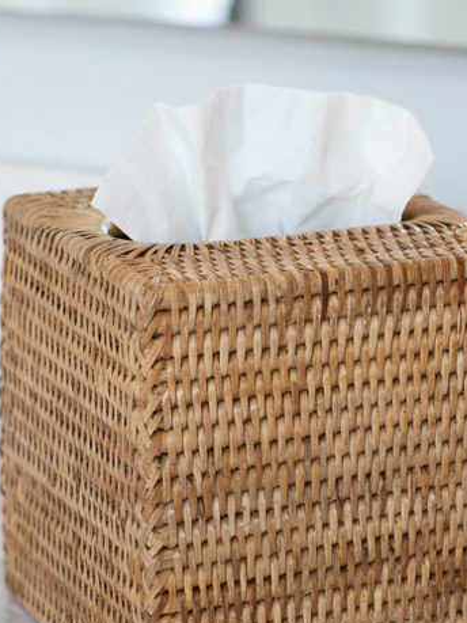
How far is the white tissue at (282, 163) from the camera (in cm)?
93.3
